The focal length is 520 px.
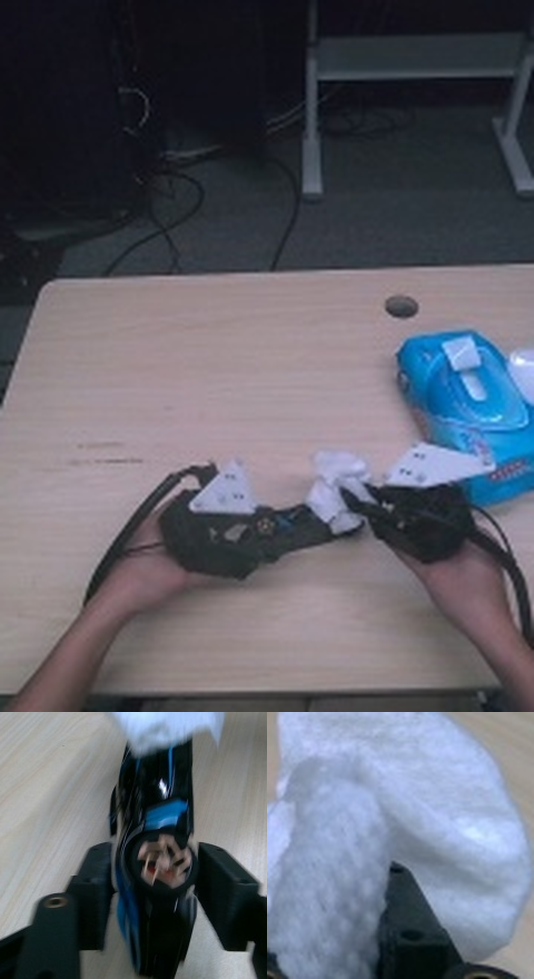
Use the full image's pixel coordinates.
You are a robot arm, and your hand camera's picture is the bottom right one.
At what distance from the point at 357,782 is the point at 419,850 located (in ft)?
0.058

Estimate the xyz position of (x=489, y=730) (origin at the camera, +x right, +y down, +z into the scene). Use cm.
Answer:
(4.4, -6.0, 28.8)

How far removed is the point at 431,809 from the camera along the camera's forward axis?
10.1 cm

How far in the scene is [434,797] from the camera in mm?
102

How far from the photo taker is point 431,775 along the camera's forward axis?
0.102 metres

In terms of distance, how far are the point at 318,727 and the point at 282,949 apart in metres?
0.054

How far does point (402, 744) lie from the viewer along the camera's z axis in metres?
0.103

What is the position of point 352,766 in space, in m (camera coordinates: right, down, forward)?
(-0.009, -0.015, 0.101)

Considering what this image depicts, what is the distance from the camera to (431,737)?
0.334 ft

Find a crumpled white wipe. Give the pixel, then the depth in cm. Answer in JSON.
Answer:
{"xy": [383, 833], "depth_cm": 9.1}

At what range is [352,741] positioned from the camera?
10.8 cm

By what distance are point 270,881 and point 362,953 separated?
2.3cm

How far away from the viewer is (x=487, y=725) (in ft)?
0.950

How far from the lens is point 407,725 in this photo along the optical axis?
0.340 feet
